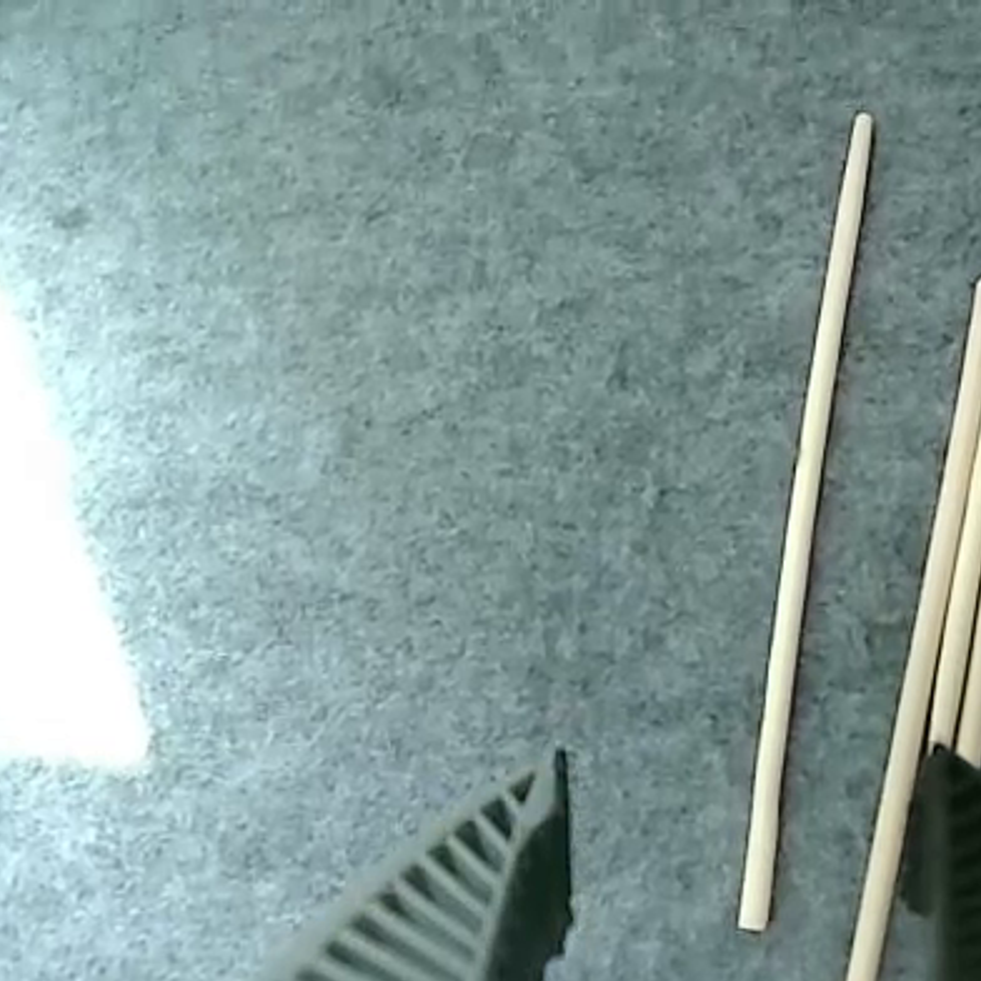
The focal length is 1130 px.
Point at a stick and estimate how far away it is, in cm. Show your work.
Location: (852, 198)
Edge pixels: (750, 930), (857, 116)
Apparent size = √((857 − 750)² + (930 − 116)²) = 821 px
Actual size ≈ 19.3 cm
Distance from the camera = focal length × actual size ÷ apparent size = 1130 × 19.3 ÷ 821 = 26.6 cm
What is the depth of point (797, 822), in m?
0.24
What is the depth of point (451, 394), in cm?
27.7
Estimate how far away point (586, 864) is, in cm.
24.1
